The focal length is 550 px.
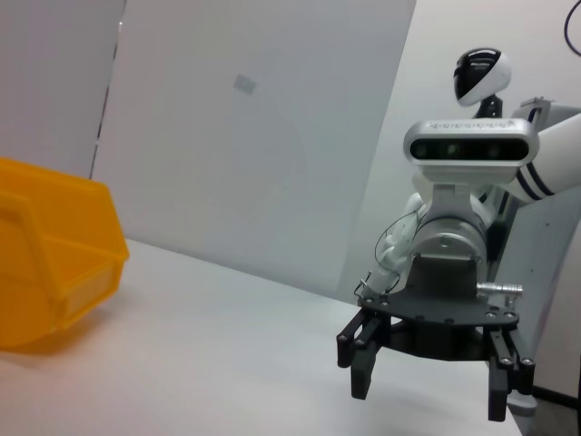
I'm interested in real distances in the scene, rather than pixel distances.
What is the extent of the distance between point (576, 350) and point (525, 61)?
53.35 inches

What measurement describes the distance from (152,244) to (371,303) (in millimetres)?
524

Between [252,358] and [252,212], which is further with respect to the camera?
[252,212]

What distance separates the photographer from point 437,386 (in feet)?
1.87

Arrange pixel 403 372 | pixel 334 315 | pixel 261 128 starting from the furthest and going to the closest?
pixel 261 128
pixel 334 315
pixel 403 372

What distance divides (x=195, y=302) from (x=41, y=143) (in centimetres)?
29.2

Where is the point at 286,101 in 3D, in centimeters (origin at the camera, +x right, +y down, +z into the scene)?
(0.3, -17.0, 78.9)

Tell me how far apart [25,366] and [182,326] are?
169 mm

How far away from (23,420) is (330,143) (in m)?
0.55

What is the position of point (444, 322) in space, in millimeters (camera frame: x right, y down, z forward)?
(101, 64, 352)

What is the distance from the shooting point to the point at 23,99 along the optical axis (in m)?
0.68

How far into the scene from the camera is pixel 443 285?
15.24 inches

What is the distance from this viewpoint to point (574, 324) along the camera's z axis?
2608 millimetres

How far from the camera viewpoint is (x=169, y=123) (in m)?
0.81

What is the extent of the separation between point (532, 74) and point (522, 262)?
0.88 metres

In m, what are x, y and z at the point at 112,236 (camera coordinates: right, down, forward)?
(-0.161, 0.015, 0.518)

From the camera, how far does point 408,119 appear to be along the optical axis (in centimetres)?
246.6

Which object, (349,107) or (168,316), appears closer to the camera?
(168,316)

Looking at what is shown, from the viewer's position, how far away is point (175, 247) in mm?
836

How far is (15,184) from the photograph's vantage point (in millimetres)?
512

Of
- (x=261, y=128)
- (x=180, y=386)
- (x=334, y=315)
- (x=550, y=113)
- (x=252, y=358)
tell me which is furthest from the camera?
(x=550, y=113)

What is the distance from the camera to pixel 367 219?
255.1cm

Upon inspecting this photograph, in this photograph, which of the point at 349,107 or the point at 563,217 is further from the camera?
the point at 563,217
